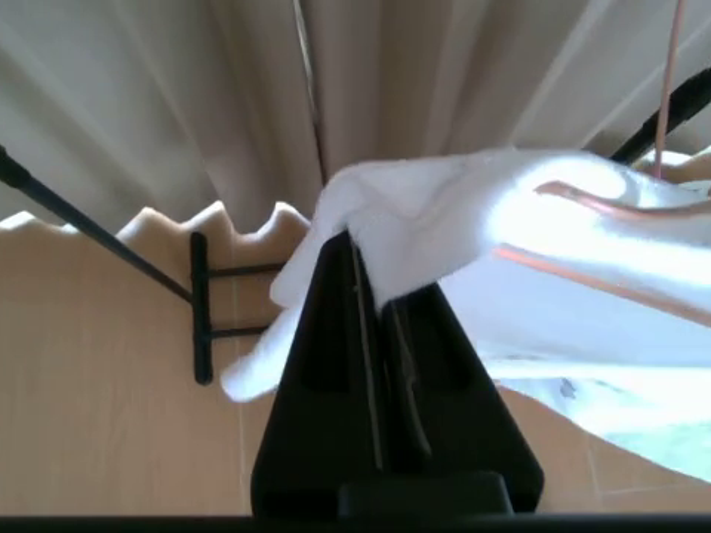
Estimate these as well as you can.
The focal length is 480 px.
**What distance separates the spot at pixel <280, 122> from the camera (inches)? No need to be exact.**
36in

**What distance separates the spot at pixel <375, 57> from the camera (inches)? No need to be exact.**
31in

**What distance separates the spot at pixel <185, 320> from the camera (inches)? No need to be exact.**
50in

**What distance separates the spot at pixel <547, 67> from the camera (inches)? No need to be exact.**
31in

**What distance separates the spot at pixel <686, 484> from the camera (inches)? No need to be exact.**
45in

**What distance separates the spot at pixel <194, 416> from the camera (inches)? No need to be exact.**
47in

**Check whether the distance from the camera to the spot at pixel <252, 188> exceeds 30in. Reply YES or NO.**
YES

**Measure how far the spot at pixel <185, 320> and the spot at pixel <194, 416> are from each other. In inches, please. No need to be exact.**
10in

